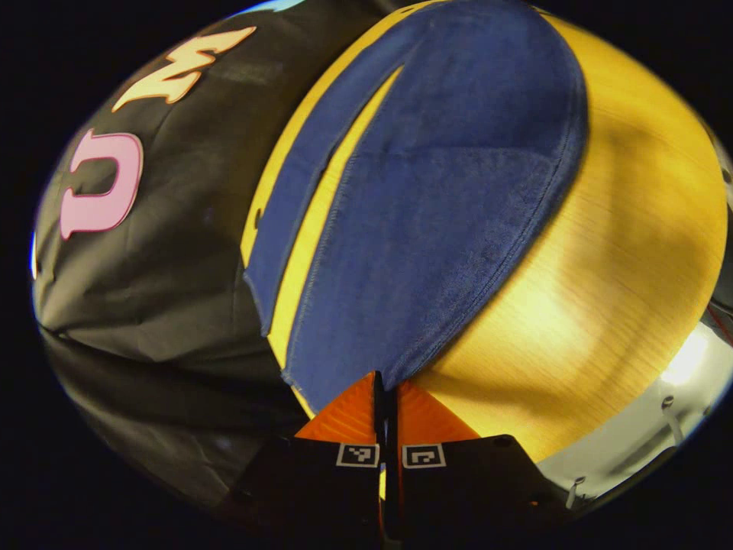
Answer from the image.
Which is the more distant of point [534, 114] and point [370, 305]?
Point [370, 305]
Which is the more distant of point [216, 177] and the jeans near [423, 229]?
Point [216, 177]
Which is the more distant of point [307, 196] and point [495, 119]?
Point [307, 196]
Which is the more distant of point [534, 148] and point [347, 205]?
Point [347, 205]
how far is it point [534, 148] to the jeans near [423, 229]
95mm
